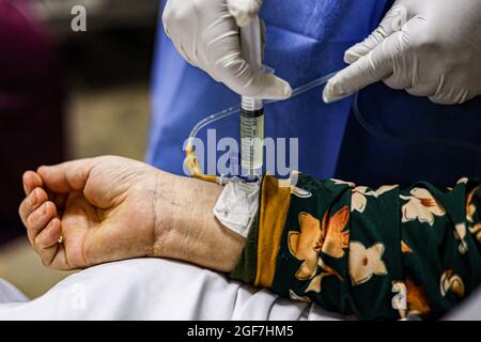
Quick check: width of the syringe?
About 1.8 centimeters
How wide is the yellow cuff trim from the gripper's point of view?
About 1.9 centimeters
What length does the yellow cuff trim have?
About 8.7 centimeters
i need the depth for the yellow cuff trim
About 77.9 centimeters
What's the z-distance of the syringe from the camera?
About 80.5 centimeters
